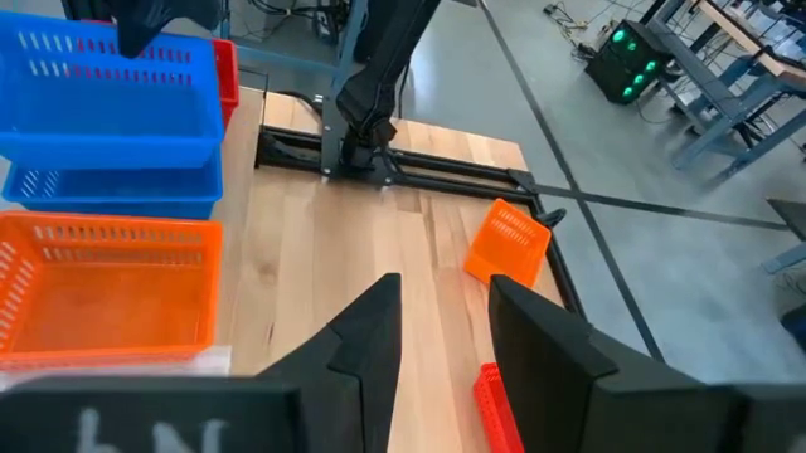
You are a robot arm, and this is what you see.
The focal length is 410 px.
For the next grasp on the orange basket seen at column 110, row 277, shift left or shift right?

Horizontally, the orange basket seen at column 110, row 277 is offset from the gripper to the left.

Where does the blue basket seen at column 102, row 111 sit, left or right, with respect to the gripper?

To line up with the blue basket seen at column 102, row 111, the gripper must shift left.

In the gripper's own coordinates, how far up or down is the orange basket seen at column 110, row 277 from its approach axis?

The up/down move of the end effector in its own frame that lines it up with the orange basket seen at column 110, row 277 is 10.6 cm down.

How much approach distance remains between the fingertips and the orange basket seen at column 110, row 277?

Depth-wise, along the approach, the orange basket seen at column 110, row 277 lies in front of the fingers by 20.5 cm.

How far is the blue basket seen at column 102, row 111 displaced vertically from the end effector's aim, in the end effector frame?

In the end effector frame, the vertical misalignment between the approach axis and the blue basket seen at column 102, row 111 is 2.7 cm up.

